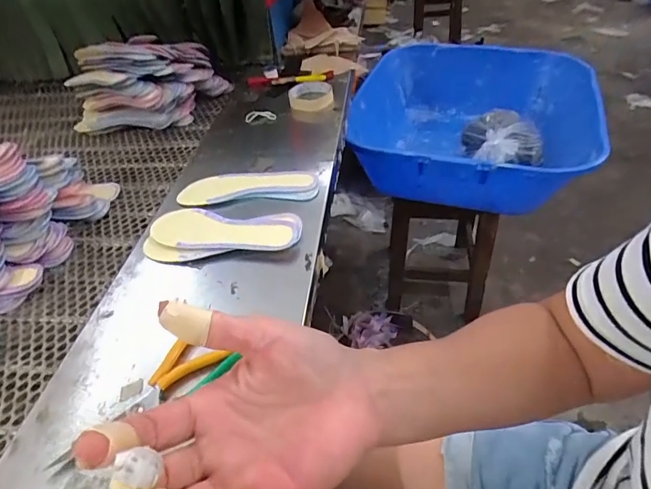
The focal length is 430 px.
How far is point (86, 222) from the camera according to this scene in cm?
61.8

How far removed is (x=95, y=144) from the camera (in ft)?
2.571

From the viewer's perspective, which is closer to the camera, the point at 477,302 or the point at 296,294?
the point at 296,294

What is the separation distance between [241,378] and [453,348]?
15.1 centimetres

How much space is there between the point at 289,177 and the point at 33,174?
1.079 ft

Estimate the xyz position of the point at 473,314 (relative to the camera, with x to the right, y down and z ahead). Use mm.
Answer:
(435, 206, 1271)

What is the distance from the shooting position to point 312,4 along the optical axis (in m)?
0.912

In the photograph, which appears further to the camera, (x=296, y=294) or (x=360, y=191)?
(x=360, y=191)

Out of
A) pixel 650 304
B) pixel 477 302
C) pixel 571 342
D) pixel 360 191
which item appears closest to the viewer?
pixel 650 304

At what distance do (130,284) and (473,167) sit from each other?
1.917 ft

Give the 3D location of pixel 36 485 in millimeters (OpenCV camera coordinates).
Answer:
(-227, 189, 339)

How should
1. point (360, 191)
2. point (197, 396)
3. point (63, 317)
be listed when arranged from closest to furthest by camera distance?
point (197, 396) < point (63, 317) < point (360, 191)

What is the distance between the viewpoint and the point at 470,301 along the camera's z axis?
125.7 cm

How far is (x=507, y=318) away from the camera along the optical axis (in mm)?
332

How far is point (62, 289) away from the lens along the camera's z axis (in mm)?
535

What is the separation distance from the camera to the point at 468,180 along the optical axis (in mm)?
801

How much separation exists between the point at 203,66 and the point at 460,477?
0.820m

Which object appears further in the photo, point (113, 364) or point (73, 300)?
point (73, 300)

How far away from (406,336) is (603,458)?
85.8 centimetres

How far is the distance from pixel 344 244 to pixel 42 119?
935mm

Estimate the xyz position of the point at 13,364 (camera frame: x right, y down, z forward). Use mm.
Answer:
(-331, 128, 459)

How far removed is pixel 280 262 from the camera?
511 mm

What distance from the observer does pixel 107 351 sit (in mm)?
427
